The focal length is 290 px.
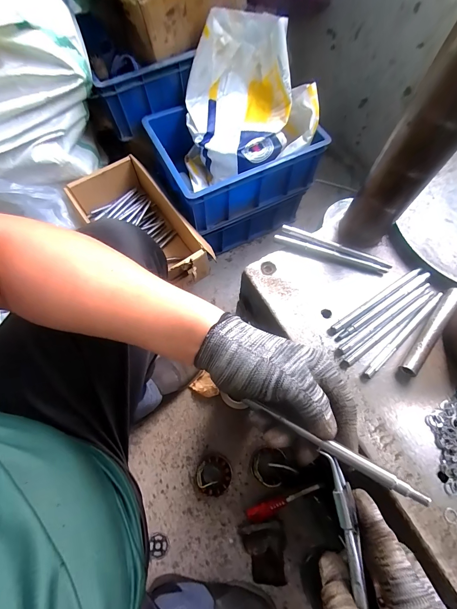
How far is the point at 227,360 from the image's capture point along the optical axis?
0.247 m

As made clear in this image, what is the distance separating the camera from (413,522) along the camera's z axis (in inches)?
11.68

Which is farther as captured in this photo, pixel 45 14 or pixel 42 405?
pixel 45 14

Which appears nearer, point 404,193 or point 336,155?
point 404,193

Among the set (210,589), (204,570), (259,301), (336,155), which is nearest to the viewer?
(259,301)

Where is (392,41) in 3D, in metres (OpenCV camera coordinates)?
(0.439, -0.699, 0.792)

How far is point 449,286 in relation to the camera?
0.386 metres

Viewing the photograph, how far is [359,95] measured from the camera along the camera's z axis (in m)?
0.940

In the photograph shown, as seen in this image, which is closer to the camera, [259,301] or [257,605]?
[259,301]

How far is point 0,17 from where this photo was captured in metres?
0.516

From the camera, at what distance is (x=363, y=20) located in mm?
830

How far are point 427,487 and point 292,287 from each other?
0.279 m

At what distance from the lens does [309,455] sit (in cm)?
23.5

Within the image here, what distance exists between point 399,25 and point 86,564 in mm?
1208

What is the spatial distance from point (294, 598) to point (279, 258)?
72.9cm

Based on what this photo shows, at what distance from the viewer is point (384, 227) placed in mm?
389

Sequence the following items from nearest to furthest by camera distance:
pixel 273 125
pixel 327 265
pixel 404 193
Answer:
1. pixel 404 193
2. pixel 327 265
3. pixel 273 125

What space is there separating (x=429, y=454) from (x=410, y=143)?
334mm

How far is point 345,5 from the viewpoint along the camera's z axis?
846 millimetres

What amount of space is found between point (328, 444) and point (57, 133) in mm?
823

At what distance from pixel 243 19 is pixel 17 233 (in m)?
0.718

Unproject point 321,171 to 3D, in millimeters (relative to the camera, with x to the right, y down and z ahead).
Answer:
(327, -465, 1027)

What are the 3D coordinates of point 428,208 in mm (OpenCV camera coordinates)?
(297, -141, 428)
